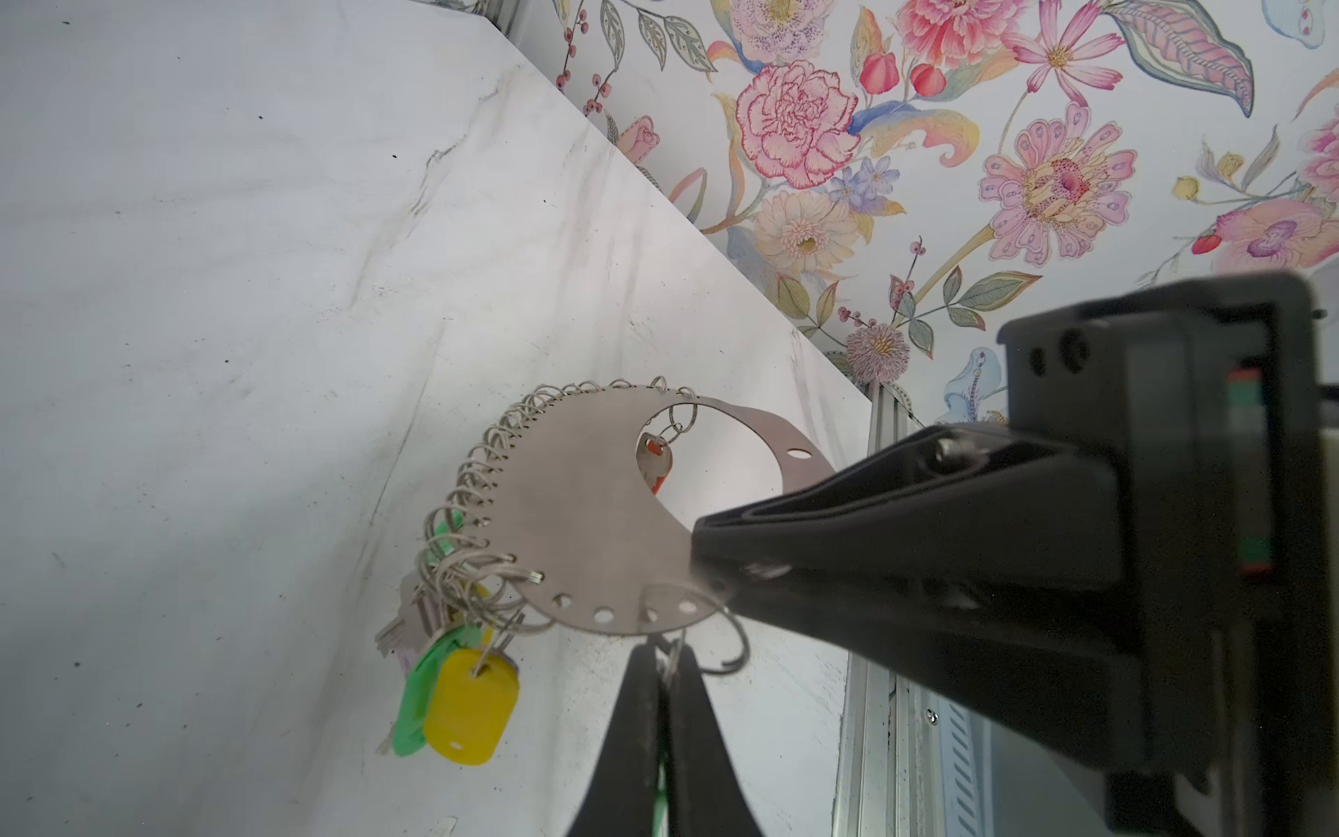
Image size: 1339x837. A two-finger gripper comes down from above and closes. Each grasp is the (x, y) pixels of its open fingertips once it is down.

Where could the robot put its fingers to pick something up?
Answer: [[676, 446], [729, 430]]

